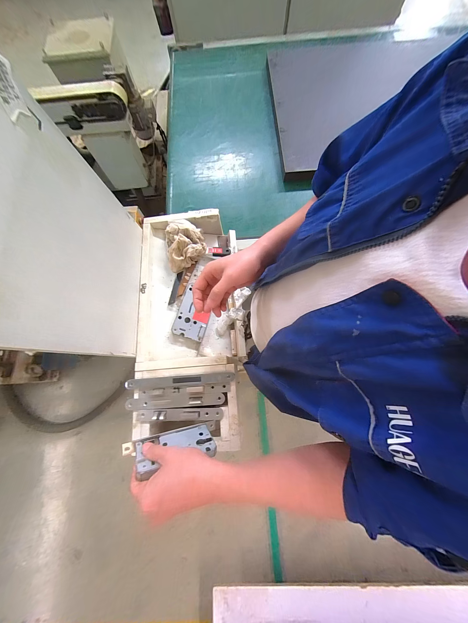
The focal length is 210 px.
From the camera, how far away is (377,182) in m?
0.20

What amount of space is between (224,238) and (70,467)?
1907 mm

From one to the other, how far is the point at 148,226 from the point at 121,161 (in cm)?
126.7

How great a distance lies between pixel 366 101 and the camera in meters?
1.35

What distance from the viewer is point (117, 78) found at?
3.677 ft

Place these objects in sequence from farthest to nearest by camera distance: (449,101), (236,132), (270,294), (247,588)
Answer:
1. (247,588)
2. (236,132)
3. (270,294)
4. (449,101)

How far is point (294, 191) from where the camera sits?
0.87 metres

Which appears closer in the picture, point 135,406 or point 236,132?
point 135,406

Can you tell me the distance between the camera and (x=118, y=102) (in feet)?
3.65

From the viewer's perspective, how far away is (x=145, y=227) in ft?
1.82

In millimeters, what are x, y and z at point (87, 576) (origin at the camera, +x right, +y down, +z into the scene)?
(-909, 1645, 1281)

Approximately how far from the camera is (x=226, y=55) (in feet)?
3.78

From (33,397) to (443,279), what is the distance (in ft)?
7.26

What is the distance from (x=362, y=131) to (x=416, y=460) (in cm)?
38.1

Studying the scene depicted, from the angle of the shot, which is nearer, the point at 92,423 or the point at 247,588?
the point at 247,588

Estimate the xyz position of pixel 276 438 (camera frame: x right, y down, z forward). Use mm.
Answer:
(299, 905, 1472)

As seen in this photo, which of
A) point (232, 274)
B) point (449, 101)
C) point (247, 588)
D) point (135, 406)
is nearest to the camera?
point (449, 101)

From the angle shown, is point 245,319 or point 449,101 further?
point 245,319

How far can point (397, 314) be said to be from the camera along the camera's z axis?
0.558 feet

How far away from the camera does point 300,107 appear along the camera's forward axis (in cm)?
126.4

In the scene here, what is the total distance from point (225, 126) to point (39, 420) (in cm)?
221.0

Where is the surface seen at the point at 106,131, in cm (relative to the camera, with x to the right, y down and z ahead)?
(-76.5, -108.2, 124.4)

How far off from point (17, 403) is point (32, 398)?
0.08 m
